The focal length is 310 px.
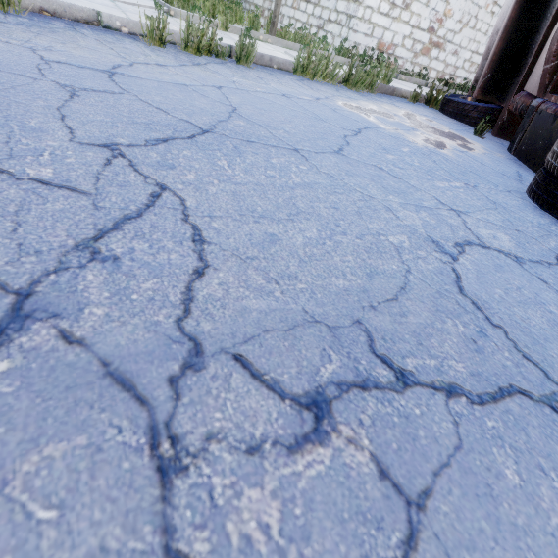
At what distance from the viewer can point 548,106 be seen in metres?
4.03

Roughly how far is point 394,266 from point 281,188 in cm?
71

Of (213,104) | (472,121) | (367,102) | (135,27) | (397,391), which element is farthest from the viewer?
(472,121)

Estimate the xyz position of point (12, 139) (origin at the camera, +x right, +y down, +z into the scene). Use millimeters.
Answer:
(-1114, -579, 1330)

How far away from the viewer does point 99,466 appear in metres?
0.56

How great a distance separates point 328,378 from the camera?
0.84 meters

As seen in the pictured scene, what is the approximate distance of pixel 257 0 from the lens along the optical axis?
12042 millimetres

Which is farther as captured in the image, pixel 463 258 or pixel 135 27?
pixel 135 27

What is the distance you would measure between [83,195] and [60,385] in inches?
31.0

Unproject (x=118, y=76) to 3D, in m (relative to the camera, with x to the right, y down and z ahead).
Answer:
(-1.20, -1.51, 2.40)

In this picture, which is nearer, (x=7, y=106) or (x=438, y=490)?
(x=438, y=490)

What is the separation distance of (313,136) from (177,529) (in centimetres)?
261

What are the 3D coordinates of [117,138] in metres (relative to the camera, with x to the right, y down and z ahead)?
(-0.81, -0.70, 1.60)

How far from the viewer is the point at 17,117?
1491mm

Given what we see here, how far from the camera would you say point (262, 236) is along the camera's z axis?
4.18 feet

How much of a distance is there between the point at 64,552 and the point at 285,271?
2.91ft

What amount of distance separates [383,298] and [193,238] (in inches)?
29.0

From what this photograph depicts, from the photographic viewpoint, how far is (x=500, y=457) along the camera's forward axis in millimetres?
790

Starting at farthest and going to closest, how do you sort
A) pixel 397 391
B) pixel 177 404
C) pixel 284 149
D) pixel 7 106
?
pixel 284 149, pixel 7 106, pixel 397 391, pixel 177 404

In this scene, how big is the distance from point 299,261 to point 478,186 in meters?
2.36

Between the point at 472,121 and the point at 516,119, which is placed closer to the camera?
the point at 516,119

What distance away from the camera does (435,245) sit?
164 cm

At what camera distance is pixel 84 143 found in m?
1.47
